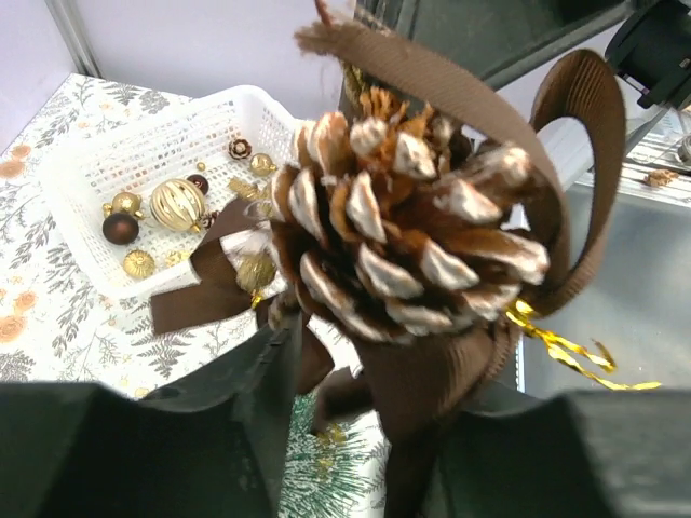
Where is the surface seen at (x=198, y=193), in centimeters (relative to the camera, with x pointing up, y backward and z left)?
(10.2, -61.6, 21.9)

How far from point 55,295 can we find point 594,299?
80.7 cm

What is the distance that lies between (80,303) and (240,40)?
50.8cm

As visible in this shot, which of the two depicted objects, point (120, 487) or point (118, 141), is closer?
point (120, 487)

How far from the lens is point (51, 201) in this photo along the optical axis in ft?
1.749

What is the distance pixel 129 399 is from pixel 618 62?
50.7 cm

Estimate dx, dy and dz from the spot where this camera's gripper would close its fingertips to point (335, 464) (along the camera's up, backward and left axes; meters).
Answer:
(-0.225, -0.358, 0.012)

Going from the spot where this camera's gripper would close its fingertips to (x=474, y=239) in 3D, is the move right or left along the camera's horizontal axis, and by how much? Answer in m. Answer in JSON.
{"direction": "right", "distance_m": 0.021}

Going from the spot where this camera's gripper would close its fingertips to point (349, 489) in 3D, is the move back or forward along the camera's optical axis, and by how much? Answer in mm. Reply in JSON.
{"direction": "forward", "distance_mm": 346}

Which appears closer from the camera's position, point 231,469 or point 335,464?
point 231,469

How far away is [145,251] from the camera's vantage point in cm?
59.5

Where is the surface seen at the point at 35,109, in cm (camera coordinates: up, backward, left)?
(27.5, -74.5, 55.8)

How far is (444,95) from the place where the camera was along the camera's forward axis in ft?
0.202

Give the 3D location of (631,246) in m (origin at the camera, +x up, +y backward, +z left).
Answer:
(0.029, -0.734, -0.500)

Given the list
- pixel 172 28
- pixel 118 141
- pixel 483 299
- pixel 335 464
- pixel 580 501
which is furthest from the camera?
pixel 172 28

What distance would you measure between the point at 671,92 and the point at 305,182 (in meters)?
0.470

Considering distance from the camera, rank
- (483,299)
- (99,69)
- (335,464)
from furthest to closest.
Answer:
(99,69) > (335,464) > (483,299)

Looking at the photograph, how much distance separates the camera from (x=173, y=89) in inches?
33.28

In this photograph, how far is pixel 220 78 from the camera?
806mm

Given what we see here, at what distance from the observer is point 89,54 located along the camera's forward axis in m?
0.804

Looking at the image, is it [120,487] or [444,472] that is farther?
[444,472]

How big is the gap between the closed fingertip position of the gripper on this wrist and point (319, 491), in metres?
0.424

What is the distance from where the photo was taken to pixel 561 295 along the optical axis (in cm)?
6.9

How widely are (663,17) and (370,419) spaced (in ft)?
1.706

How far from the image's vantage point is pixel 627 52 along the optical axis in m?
0.398

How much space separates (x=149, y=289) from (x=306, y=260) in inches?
18.91

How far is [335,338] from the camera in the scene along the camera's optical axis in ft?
1.934
